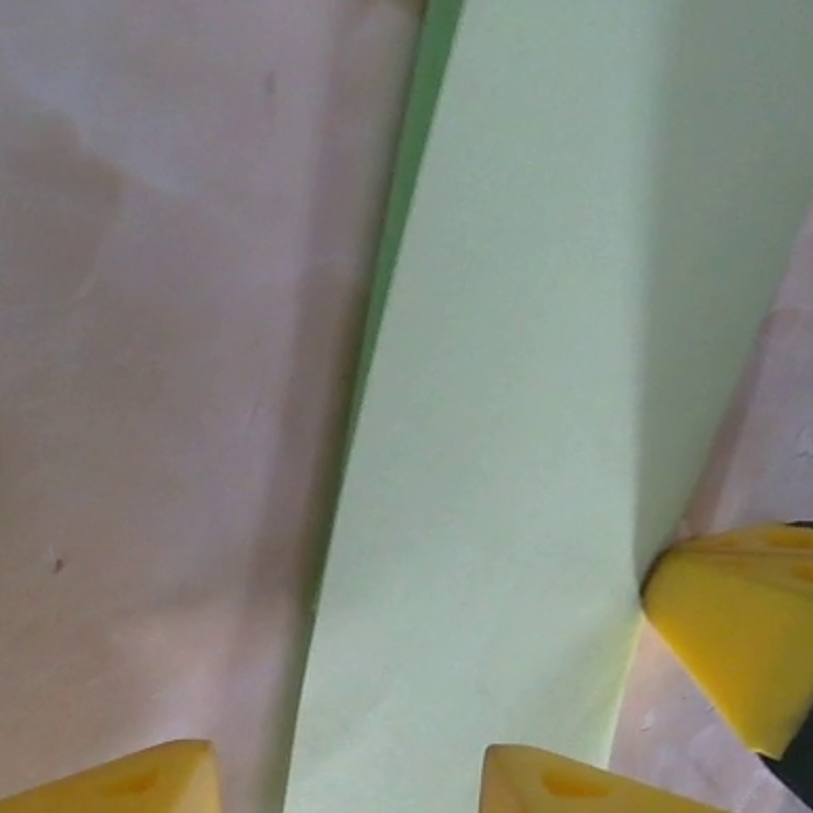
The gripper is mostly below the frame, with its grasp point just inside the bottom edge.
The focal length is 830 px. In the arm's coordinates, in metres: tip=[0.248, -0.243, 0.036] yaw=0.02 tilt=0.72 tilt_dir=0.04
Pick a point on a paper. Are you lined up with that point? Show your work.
Paper: pixel (568, 391)
Spot straight below the gripper: (242, 690)
Gap right in the image ≈ 0.062 m
Gap up in the image ≈ 0.029 m
Image right, in the arm's axes = (cos(yaw), sin(yaw)) = (cos(0.02), sin(0.02)) = (1.000, 0.020)
Image up, in the arm's axes = (-sin(yaw), cos(yaw)) = (-0.020, 1.000)
Move = gap right × image right + gap up × image up = 0.062 × (1.000, 0.020) + 0.029 × (-0.020, 1.000) = (0.061, 0.030) m
Goal = tip + move = (0.248, -0.243) + (0.061, 0.030) = (0.309, -0.213) m
Distance to move = √(0.061² + 0.030²) = 0.068 m
Lined up (within 0.02 m)? 0.068 ≥ 0.02, so no
